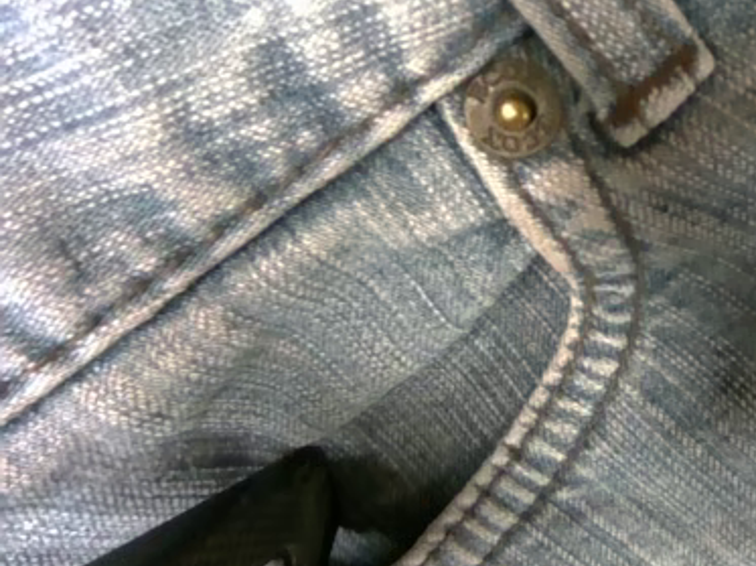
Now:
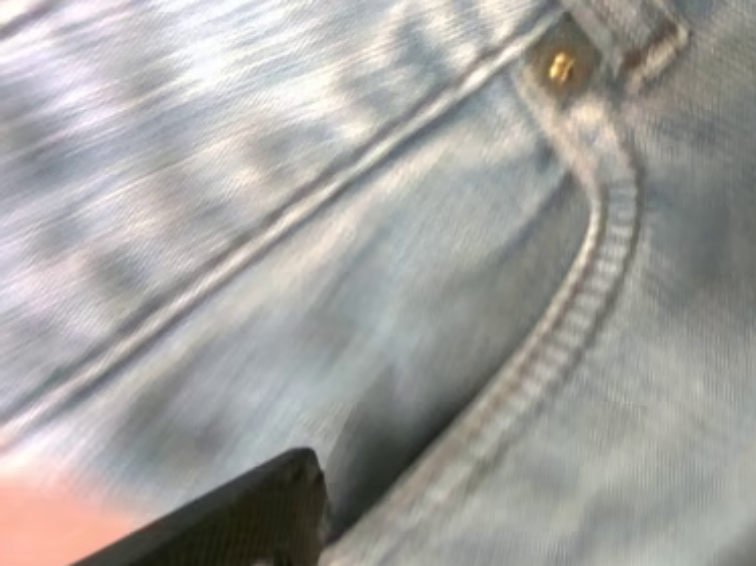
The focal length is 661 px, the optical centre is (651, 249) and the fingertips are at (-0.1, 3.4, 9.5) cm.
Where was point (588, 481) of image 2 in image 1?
out of view
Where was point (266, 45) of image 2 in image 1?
[38, 79]
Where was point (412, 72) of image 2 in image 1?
[289, 112]
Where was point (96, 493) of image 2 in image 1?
out of view
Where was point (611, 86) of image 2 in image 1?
[594, 134]
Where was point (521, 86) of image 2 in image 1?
[461, 131]
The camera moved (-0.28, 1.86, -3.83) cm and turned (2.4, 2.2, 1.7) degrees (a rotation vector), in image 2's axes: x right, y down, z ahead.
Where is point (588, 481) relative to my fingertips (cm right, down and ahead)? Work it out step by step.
Match in image 1: out of view, so can't triangulate
Depth by eye: about 15.4 cm
Right of the camera = (x - centre x) * depth / focal length = (588 - 651) * 15.4 / 661 = -1.5 cm
Down from the camera = (y - centre y) * depth / focal length = (481 - 249) * 15.4 / 661 = 5.4 cm
From the fingertips = (right, down, depth) - fingertips = (-1.5, 5.4, 15.4) - (-0.1, 3.4, 9.5) = (-1.4, 2.0, 5.9) cm
Is that point where the fingertips would close? no
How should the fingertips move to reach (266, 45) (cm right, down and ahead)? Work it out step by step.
Match in image 1: (38, 79)
Lens distortion: small
With the camera's turn undone = (38, 79) rotated by (-2.4, -2.2, -1.7) degrees = (-9, 121)
Disparity in x = -9 - 266 = -275 px
Pixels from centre = -9 - 651 = -660 px
Depth = (focal length * move right - pixels from centre * move ahead) / disparity = (661 * (-0.28) - (-660) * (-3.83)) / (-275) = (-185.08 - 2527.8) / (-275) = -2712.88 / (-275) = 9.9 cm
Right of the camera = (x - centre x) * depth / focal length = (266 - 651) * 9.9 / 661 = -5.8 cm
Down from the camera = (y - centre y) * depth / focal length = (45 - 249) * 9.9 / 661 = -3.1 cm
From the fingertips = (right, down, depth) - fingertips = (-5.8, -3.1, 9.9) - (-0.1, 3.4, 9.5) = (-5.7, -6.5, 0.4) cm
Is that point where the fingertips would close? no
